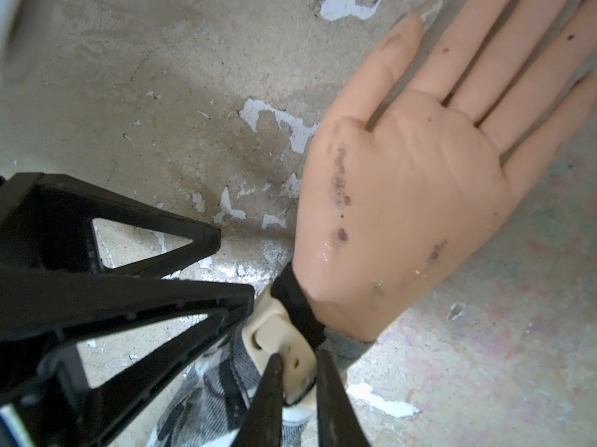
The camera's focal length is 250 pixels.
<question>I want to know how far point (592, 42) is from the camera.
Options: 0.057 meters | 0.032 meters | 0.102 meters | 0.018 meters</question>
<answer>0.102 meters</answer>
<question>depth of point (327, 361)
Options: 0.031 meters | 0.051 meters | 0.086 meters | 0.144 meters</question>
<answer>0.086 meters</answer>
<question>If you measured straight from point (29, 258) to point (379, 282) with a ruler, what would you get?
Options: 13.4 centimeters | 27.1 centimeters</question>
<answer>13.4 centimeters</answer>
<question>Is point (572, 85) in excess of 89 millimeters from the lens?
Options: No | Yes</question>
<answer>Yes</answer>
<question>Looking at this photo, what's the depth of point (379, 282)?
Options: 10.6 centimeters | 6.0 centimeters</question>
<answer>10.6 centimeters</answer>
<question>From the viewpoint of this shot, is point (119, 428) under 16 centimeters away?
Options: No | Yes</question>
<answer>Yes</answer>
